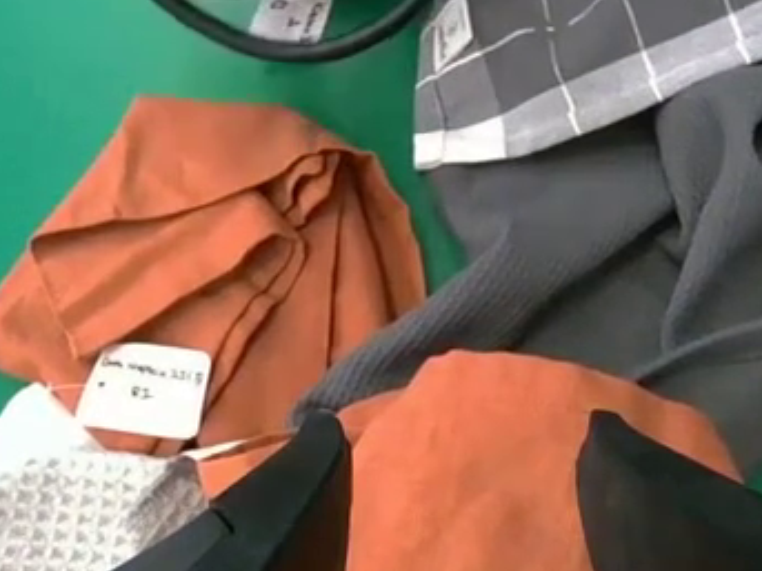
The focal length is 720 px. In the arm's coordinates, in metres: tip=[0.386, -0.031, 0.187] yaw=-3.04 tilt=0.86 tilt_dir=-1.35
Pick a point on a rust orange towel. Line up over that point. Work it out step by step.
Rust orange towel: pixel (500, 521)
Going straight down, the gripper lands at: (484, 562)
Gap right in the picture ≈ 0.005 m
Gap up in the picture ≈ 0.011 m
Picture right, in the arm's axes = (cos(yaw), sin(yaw)) = (cos(-3.04), sin(-3.04)) = (-0.995, -0.101)
Picture up, in the arm's axes = (-sin(yaw), cos(yaw)) = (0.101, -0.995)
Move = gap right * picture right + gap up * picture up = 0.005 * (-0.995, -0.101) + 0.011 * (0.101, -0.995) = (-0.004, -0.011) m
Target = tip + move = (0.386, -0.031) + (-0.004, -0.011) = (0.382, -0.042) m
Length of the move = sqrt((-0.004)^2 + (-0.011)^2) = 0.012 m
Lined up before the move (within 0.02 m)? 0.012 < 0.02, so yes
